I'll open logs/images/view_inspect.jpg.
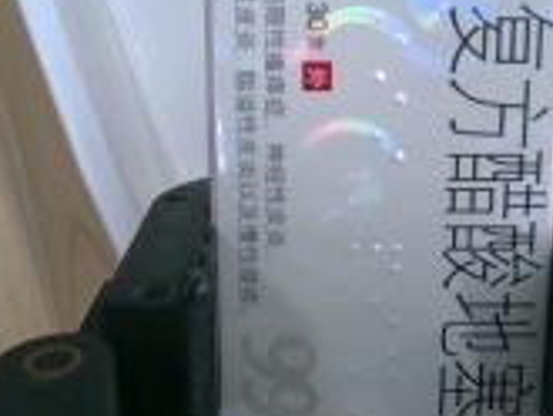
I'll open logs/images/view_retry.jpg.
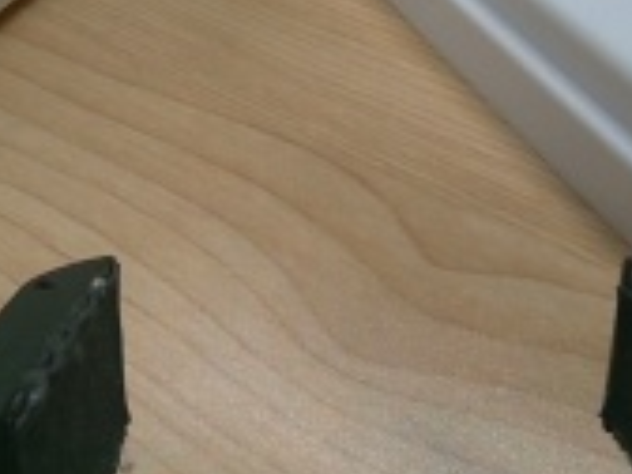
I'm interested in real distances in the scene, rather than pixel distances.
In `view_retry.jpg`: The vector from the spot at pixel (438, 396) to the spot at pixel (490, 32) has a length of 78 millimeters.
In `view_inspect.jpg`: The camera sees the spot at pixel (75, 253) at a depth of 267 millimeters.
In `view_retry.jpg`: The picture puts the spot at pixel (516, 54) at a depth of 166 millimeters.
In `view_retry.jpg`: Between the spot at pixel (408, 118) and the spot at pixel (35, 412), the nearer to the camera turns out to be the spot at pixel (35, 412).
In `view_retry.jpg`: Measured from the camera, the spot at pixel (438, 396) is 140 millimeters away.
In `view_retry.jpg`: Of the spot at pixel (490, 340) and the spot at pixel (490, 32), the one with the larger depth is the spot at pixel (490, 32).
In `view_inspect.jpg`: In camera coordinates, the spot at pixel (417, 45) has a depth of 77 millimeters.
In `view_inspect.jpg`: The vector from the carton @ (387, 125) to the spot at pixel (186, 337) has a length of 31 millimeters.
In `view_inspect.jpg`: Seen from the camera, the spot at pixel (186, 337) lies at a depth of 72 millimeters.
